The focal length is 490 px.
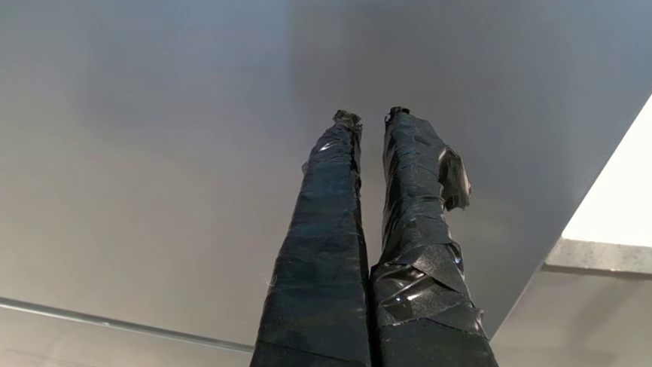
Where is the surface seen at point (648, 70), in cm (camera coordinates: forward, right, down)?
(17.2, 11.1, -3.9)

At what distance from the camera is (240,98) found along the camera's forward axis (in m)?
0.196

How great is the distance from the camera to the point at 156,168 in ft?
0.758

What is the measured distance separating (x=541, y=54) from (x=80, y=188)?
22.0cm

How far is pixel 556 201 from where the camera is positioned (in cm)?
21.8

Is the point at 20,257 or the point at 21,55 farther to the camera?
the point at 20,257

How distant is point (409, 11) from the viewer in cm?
16.5

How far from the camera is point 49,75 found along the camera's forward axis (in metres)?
0.199

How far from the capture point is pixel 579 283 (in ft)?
1.464

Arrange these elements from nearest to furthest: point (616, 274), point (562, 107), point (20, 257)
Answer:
point (562, 107)
point (20, 257)
point (616, 274)

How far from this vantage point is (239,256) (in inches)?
10.78

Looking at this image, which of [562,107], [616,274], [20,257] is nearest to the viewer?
[562,107]

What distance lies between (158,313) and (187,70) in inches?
8.00

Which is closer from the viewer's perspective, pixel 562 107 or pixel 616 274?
pixel 562 107

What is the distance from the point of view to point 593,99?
0.596 ft

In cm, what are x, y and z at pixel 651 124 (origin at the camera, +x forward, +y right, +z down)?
(49.9, 32.5, -5.9)

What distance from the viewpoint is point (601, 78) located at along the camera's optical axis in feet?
0.577

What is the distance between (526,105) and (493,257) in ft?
0.310

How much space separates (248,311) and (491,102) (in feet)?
0.669

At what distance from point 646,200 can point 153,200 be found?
1.343 feet

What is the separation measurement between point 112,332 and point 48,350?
8.3cm

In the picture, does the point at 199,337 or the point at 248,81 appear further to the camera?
the point at 199,337

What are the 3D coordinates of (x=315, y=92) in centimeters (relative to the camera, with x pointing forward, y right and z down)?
(19.0, -0.4, -3.5)
